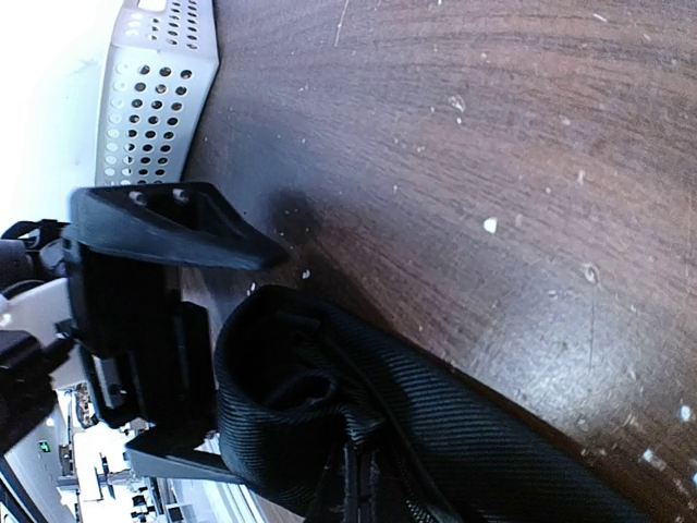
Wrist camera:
To bring the ribbed fabric at <313, 380> to the perforated basket at <160, 68>, is the motion to the right or to the left in the image?
left
If a person carried the ribbed fabric at <313, 380> to the perforated basket at <160, 68>, would they be moving it farther from the camera or closer to the camera?
farther
In the image, going from the ribbed fabric at <313, 380> to the perforated basket at <160, 68>, is the direction up or down?
up
